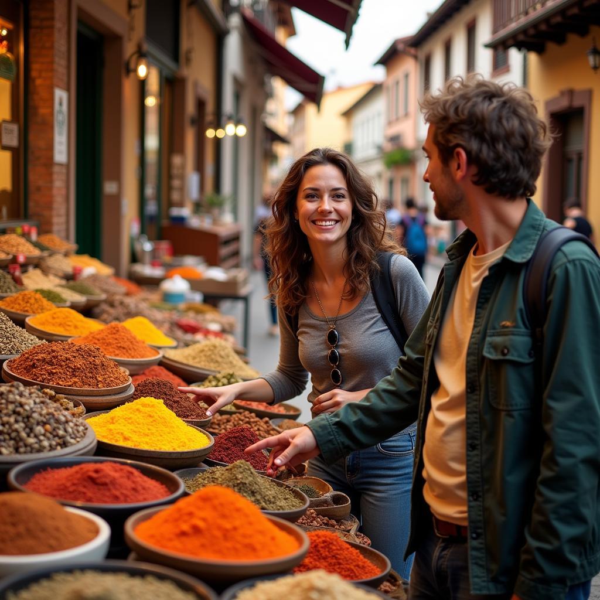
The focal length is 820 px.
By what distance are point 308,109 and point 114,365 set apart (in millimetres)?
71568

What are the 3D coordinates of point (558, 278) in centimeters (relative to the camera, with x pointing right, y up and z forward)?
(62, 5, 198)

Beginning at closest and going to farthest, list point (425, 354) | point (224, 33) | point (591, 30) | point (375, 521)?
point (425, 354) → point (375, 521) → point (591, 30) → point (224, 33)

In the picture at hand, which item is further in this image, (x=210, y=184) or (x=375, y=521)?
(x=210, y=184)

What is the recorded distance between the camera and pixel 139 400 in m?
2.94

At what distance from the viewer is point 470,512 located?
2121 mm

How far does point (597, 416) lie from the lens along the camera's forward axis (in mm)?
1960

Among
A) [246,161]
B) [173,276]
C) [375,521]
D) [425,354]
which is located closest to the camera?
[425,354]

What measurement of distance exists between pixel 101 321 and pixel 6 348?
231cm

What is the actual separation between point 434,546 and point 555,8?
41.5 ft

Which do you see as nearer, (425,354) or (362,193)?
(425,354)

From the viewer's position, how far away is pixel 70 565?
1.72m

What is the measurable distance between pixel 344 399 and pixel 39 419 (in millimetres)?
1218

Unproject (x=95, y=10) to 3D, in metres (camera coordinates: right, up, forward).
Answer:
(-2.09, 2.95, 8.36)

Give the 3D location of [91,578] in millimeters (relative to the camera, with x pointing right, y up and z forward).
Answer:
(-412, -551, 1623)

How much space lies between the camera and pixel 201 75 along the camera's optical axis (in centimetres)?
1526

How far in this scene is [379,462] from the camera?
10.7 ft

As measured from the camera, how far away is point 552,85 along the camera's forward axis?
16297 mm

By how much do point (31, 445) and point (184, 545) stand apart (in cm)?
68

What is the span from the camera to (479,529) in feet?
6.91

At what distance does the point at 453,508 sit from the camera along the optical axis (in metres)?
2.23

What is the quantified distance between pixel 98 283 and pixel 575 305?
5480 millimetres

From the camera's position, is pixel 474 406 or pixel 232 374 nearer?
pixel 474 406
